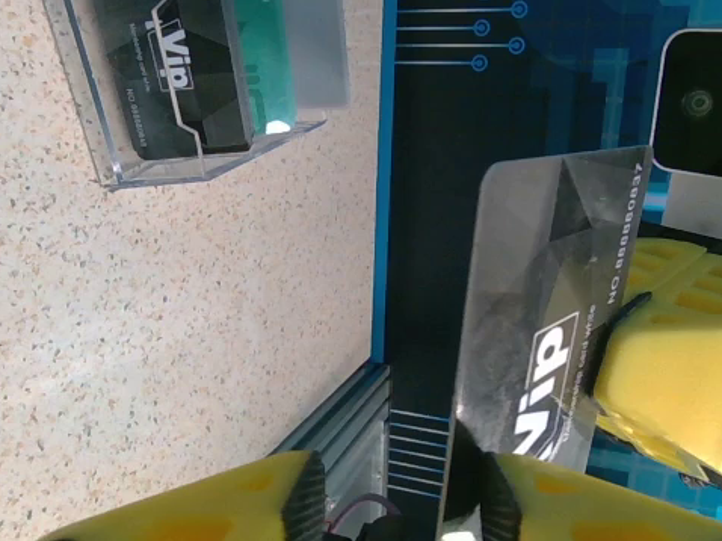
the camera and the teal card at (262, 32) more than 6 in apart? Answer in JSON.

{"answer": true}

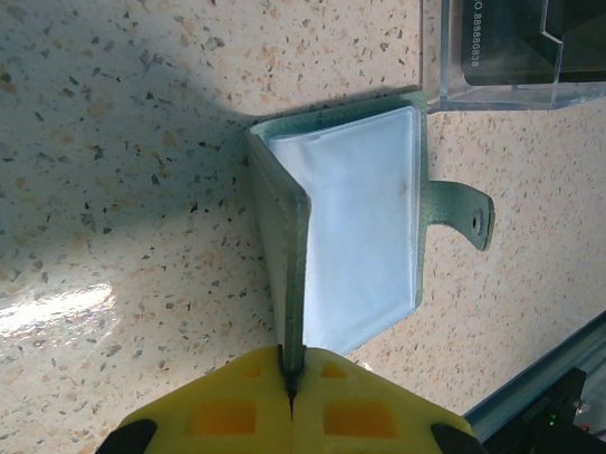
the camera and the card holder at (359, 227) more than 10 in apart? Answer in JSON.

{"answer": false}

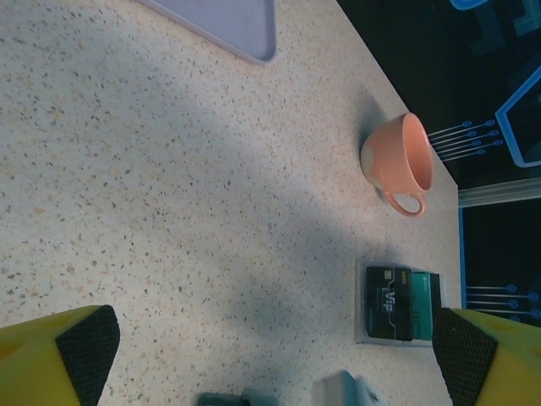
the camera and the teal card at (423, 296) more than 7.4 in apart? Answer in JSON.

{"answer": true}

